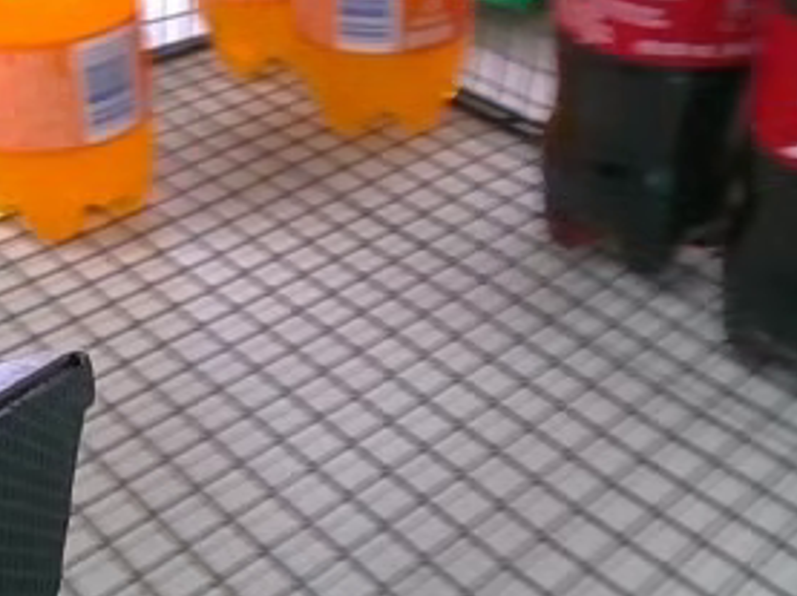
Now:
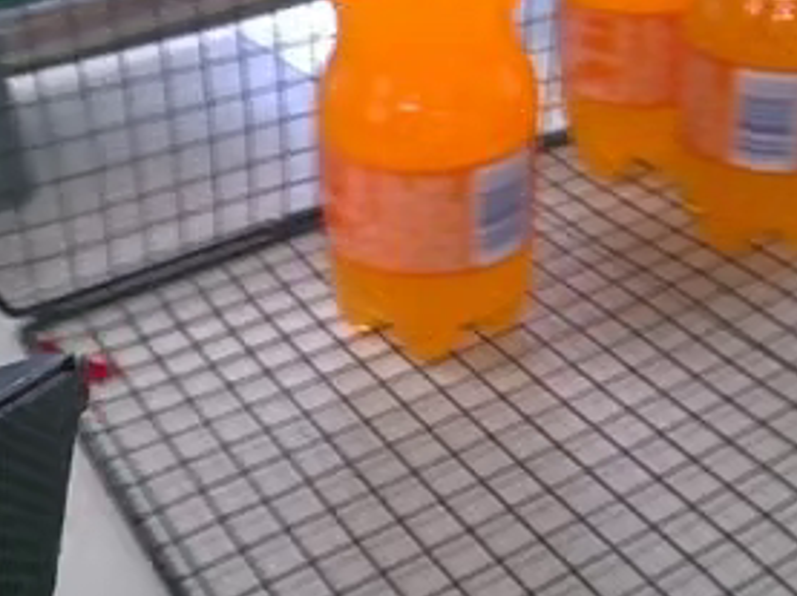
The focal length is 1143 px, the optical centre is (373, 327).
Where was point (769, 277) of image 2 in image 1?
[383, 155]
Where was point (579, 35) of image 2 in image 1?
out of view
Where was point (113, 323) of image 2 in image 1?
out of view
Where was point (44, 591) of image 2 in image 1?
on the gripper
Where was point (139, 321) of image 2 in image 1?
out of view
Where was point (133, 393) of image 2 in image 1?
out of view
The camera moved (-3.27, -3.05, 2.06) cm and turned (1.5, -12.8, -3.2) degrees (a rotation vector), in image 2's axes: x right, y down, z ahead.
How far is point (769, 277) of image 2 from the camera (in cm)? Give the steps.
Match in image 1: (383, 155)
Lens distortion: small
With the camera's turn undone = (383, 155) rotated by (-1.5, 12.8, 3.2) degrees = (652, 189)
Disparity in x = 652 - 769 = -117 px
Pixels from centre = 652 - 373 = 279 px
Depth = (focal length × move right - pixels from centre × move ahead) / disparity = (1143 × (-3.27) - 279 × 2.06) / (-117) = (-3737.61 - 574.74) / (-117) = -4312.35 / (-117) = 36.9 cm
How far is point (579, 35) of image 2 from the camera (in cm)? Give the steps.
Match in image 1: out of view, so can't triangulate
Depth by eye ≈ 39.5 cm
